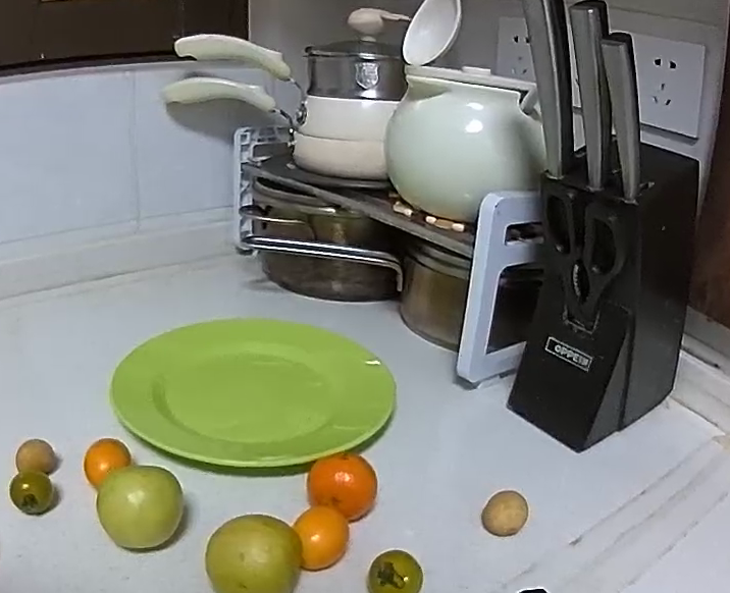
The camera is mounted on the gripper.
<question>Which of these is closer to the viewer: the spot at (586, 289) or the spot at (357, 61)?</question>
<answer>spot at (586, 289)</answer>
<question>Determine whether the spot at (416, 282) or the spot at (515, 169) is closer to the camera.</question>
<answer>spot at (515, 169)</answer>
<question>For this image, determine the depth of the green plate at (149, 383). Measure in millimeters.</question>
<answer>467</answer>
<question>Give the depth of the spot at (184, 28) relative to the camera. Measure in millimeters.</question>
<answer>740</answer>
